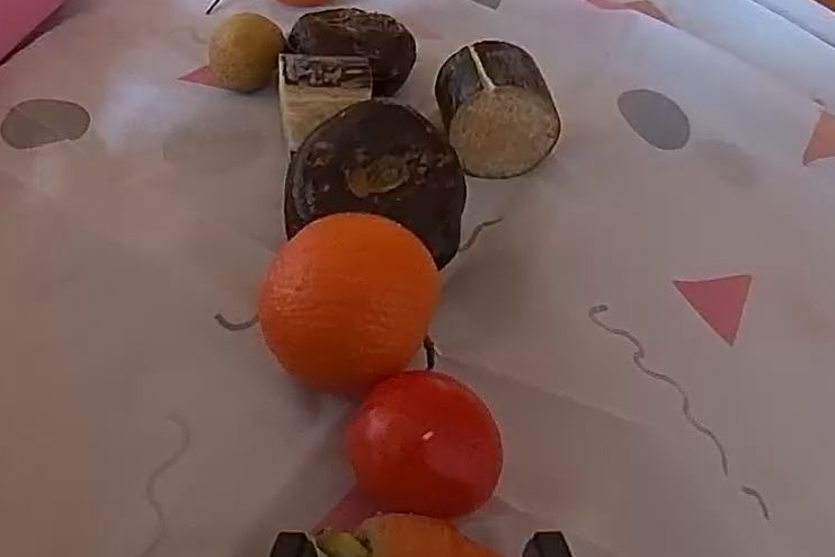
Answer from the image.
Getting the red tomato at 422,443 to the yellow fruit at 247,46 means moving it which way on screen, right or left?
left

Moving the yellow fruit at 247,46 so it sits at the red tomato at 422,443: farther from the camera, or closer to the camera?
closer

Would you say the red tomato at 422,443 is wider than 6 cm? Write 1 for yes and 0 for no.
0

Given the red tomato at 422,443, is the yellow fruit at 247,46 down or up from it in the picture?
up

